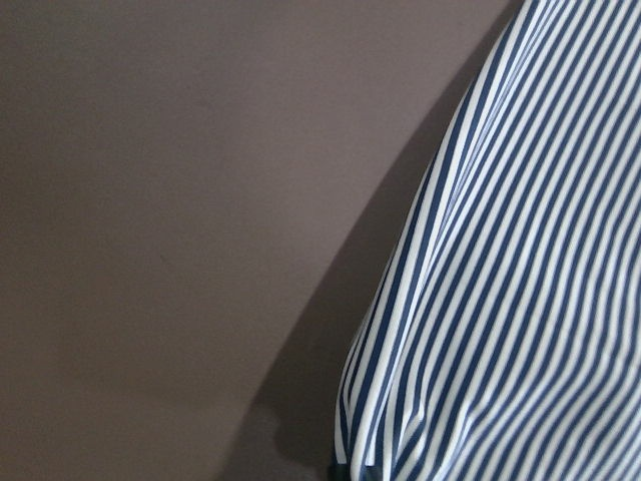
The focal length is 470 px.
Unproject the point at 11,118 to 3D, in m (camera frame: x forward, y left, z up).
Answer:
(0.194, 0.130, 0.052)

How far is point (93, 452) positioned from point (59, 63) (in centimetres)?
16.3

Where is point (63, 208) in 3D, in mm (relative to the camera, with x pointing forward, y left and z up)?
(194, 107, 14)

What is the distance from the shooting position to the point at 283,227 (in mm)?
207

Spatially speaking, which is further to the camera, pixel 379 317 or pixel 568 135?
pixel 568 135

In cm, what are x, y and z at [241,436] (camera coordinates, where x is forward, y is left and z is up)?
(19.5, 3.3, -8.1)

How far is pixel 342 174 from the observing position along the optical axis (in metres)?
0.213

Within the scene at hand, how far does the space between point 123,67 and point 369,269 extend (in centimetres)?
14.0

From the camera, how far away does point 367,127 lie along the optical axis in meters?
0.217

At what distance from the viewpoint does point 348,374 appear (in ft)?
0.565

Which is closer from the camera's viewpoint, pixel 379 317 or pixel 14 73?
pixel 379 317

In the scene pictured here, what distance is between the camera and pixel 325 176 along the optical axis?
8.35 inches

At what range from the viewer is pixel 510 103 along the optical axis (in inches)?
8.41

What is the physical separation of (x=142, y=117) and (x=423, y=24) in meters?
0.140

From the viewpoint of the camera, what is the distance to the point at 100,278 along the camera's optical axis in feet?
0.636

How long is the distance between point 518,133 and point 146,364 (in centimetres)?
19.3

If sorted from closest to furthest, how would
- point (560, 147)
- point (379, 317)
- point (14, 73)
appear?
point (379, 317)
point (14, 73)
point (560, 147)

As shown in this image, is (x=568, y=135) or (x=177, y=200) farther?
(x=568, y=135)

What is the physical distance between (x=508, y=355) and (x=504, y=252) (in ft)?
0.147

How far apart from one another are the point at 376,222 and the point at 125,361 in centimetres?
12.2

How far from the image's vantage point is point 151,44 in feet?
0.676

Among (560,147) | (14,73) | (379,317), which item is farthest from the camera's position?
(560,147)

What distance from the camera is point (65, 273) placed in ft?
0.630
